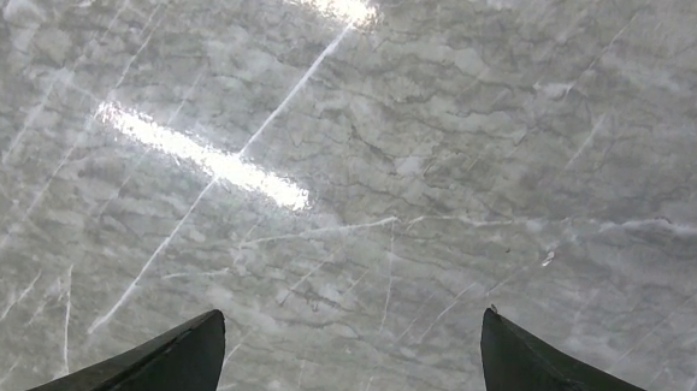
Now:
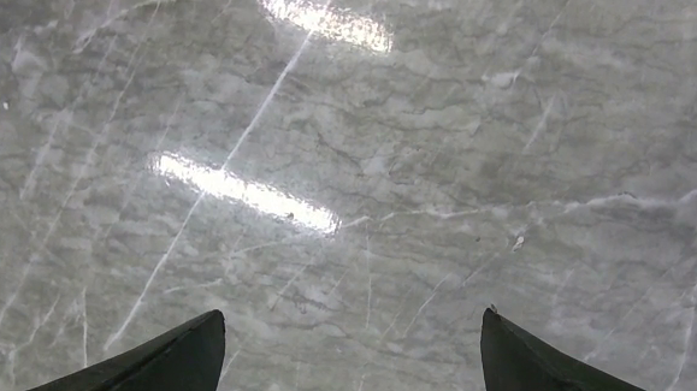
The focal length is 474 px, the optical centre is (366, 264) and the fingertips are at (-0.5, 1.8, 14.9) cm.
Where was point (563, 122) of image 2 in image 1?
[611, 140]
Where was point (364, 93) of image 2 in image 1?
[407, 88]
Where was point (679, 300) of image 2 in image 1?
out of view
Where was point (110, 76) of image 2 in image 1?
[121, 37]
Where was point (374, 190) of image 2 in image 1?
[405, 191]
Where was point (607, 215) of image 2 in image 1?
[640, 238]
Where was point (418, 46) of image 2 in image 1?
[471, 45]
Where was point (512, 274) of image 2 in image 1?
[537, 289]
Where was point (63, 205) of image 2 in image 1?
[53, 174]
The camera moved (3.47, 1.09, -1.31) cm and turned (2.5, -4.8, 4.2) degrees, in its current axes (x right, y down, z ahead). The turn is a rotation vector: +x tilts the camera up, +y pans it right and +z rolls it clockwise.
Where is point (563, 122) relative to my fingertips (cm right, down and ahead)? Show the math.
Match in image 1: (611, 140)
Lens distortion: small
Without the rotation = (611, 140) rotated by (-2.5, 4.8, -4.2) degrees = (651, 137)
Shift in x = 651 - 563 = 88 px
Pixels from centre = 651 - 366 = 285 px
Depth = (focal length · move right - pixels from centre · move ahead) / shift = (474 · 3.47 - 285 · (-1.31)) / 88 = (1644.78 - (-373.35)) / 88 = 2018.13 / 88 = 22.9 cm
Right of the camera = (x - centre x) · depth / focal length = (563 - 366) · 22.9 / 474 = 9.5 cm
Down from the camera = (y - centre y) · depth / focal length = (122 - 264) · 22.9 / 474 = -6.9 cm
Offset = (right, down, depth) - fingertips = (9.5, -6.9, 22.9) - (-0.5, 1.8, 14.9) = (10.0, -8.7, 8.0) cm
If I closed now, would that point be between the fingertips? no
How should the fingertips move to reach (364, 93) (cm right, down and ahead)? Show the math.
Match in image 1: (407, 88)
Lens distortion: small
Without the rotation = (407, 88) rotated by (-2.5, 4.8, -4.2) degrees = (434, 106)
Shift in x = 434 - 364 = 70 px
Pixels from centre = 434 - 366 = 68 px
Depth = (focal length · move right - pixels from centre · move ahead) / shift = (474 · 3.47 - 68 · (-1.31)) / 70 = (1644.78 - (-89.08)) / 70 = 1733.86 / 70 = 24.8 cm
Right of the camera = (x - centre x) · depth / focal length = (364 - 366) · 24.8 / 474 = -0.1 cm
Down from the camera = (y - centre y) · depth / focal length = (93 - 264) · 24.8 / 474 = -8.9 cm
Offset = (right, down, depth) - fingertips = (-0.1, -8.9, 24.8) - (-0.5, 1.8, 14.9) = (0.4, -10.7, 9.9) cm
If I closed now, would that point be between the fingertips? no
